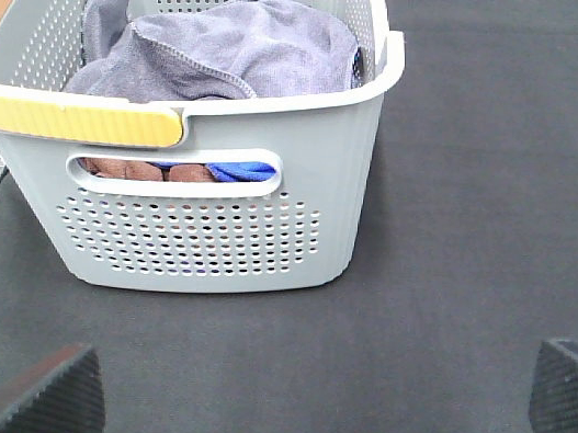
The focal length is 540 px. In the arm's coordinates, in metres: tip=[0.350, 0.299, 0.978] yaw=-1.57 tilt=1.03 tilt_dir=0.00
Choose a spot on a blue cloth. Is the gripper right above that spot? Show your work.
Blue cloth: at (240, 171)
Spot straight below the gripper: below the image
Error right in the image ≈ -0.052 m
Error up in the image ≈ 0.242 m
Image right, in the arm's axes = (cos(yaw), sin(yaw)) = (cos(-1.57), sin(-1.57)) = (0.001, -1.000)
Image up, in the arm's axes = (-sin(yaw), cos(yaw)) = (1.000, 0.001)
Move = error right × image right + error up × image up = -0.052 × (0.001, -1.000) + 0.242 × (1.000, 0.001) = (0.242, 0.052) m
Goal = tip + move = (0.350, 0.299) + (0.242, 0.052) = (0.592, 0.351) m
Length of the move = √(0.242² + 0.052²) = 0.248 m
Lined up (within 0.02 m)? 0.248 ≥ 0.02, so no
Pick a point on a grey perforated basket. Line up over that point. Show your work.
Grey perforated basket: at (219, 219)
Spot straight below the gripper: below the image
Error right in the image ≈ -0.058 m
Error up in the image ≈ 0.174 m
Image right, in the arm's axes = (cos(yaw), sin(yaw)) = (cos(-1.57), sin(-1.57)) = (0.001, -1.000)
Image up, in the arm's axes = (-sin(yaw), cos(yaw)) = (1.000, 0.001)
Move = error right × image right + error up × image up = -0.058 × (0.001, -1.000) + 0.174 × (1.000, 0.001) = (0.174, 0.058) m
Goal = tip + move = (0.350, 0.299) + (0.174, 0.058) = (0.524, 0.357) m
Length of the move = √(0.174² + 0.058²) = 0.183 m
Lined up before moving (within 0.02 m)? 0.183 ≥ 0.02, so no
